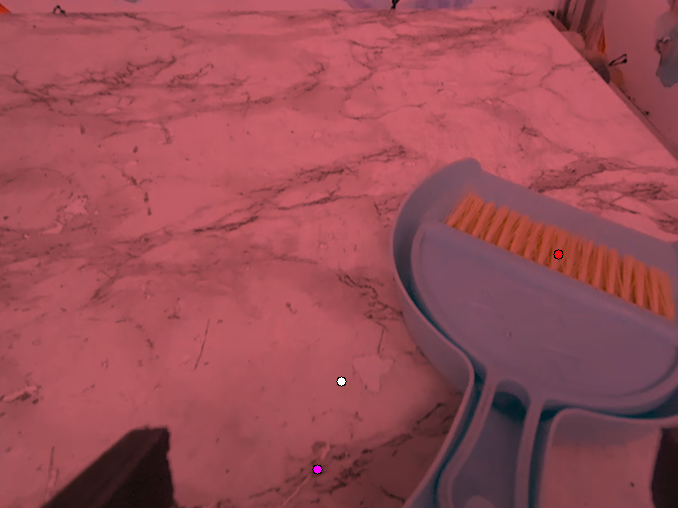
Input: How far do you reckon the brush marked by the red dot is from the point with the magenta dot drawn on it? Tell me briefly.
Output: Roughly 0.130 metres in a straight line.
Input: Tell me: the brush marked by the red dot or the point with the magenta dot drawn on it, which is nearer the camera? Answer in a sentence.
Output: The point with the magenta dot drawn on it is closer.
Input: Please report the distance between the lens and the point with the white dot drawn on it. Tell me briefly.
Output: Maybe 0.207 metres.
